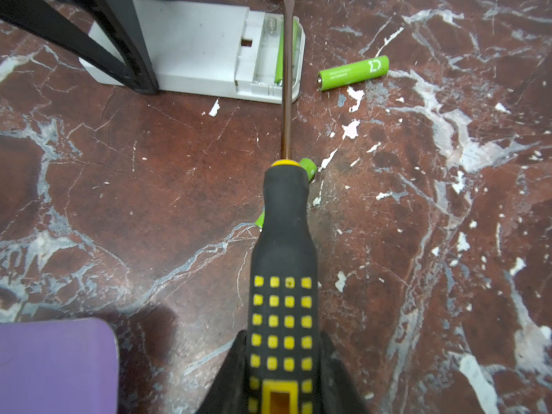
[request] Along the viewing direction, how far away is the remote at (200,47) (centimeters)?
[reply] approximately 13.4 cm
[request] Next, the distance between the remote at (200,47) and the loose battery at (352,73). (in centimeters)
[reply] approximately 8.9 cm
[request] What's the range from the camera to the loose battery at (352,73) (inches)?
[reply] approximately 5.5 in
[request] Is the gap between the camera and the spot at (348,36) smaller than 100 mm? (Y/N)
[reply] N
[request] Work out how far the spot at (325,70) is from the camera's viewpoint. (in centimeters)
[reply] approximately 14.0 cm
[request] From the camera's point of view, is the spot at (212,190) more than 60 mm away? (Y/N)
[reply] Y
